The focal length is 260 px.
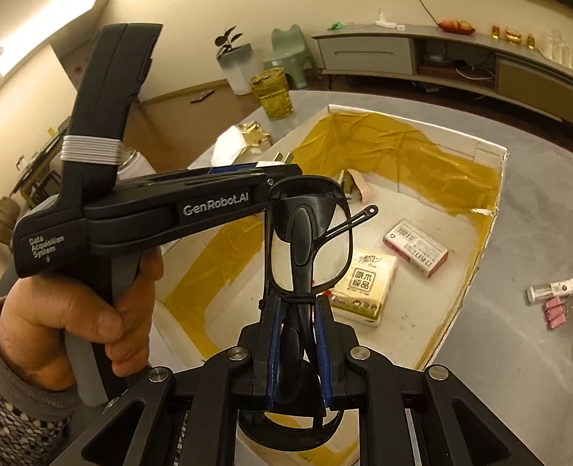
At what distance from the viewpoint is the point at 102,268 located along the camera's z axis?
0.090m

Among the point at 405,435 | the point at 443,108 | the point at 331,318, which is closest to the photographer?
the point at 405,435

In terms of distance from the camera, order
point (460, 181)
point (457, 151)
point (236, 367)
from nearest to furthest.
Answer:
point (236, 367) → point (457, 151) → point (460, 181)

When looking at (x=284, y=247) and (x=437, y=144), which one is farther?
(x=437, y=144)

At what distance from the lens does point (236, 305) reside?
0.999 ft

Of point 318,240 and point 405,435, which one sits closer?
point 405,435

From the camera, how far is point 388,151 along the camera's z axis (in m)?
0.288

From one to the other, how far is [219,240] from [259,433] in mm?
206

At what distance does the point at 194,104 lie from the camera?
100.69 inches

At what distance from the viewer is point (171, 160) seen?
1.797 metres

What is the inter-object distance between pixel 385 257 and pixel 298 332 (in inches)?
6.90

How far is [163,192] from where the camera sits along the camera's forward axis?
3.40 inches

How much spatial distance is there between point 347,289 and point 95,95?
0.809 ft

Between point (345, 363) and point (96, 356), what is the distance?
0.135 m

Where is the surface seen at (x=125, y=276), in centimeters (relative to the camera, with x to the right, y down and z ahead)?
(-7.5, 1.9, 10.2)

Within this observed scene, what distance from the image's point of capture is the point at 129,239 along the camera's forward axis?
0.267 feet

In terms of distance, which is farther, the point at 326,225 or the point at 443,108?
the point at 443,108

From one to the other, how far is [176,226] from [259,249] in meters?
0.223

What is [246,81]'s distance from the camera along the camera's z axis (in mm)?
2009

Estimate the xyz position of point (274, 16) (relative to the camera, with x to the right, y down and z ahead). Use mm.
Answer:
(-114, -1766, 1569)

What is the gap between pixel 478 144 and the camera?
0.615 feet

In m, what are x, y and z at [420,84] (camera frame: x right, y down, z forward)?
(0.850, -0.957, 1.301)

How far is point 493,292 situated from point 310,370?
0.238 m
